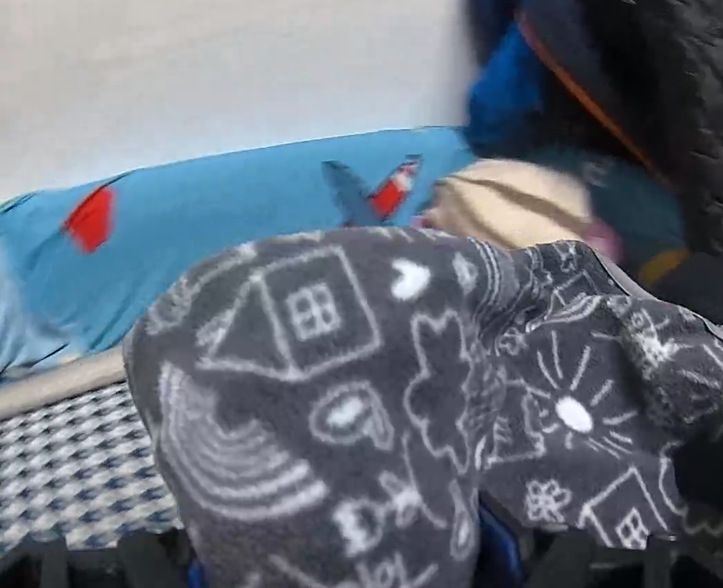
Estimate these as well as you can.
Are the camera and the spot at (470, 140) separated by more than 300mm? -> yep
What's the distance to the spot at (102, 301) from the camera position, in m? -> ~0.456m
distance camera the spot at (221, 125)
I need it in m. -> ~0.549m
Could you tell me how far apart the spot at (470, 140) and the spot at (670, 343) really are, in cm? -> ~52.1cm
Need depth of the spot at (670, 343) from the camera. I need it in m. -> ~0.161m
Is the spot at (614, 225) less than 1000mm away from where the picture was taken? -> yep
